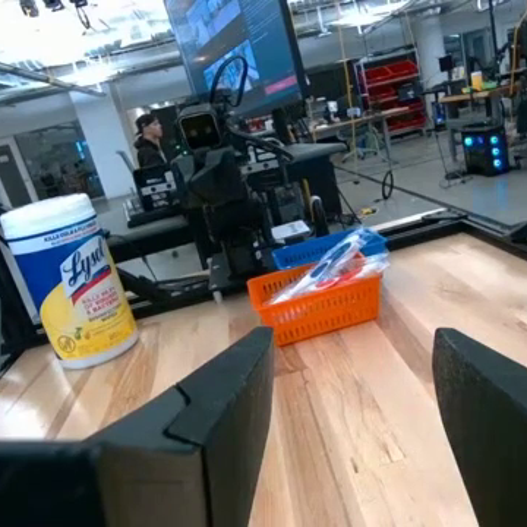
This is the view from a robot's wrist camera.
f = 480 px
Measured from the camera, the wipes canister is 22 in away.
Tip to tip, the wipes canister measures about 8 in.
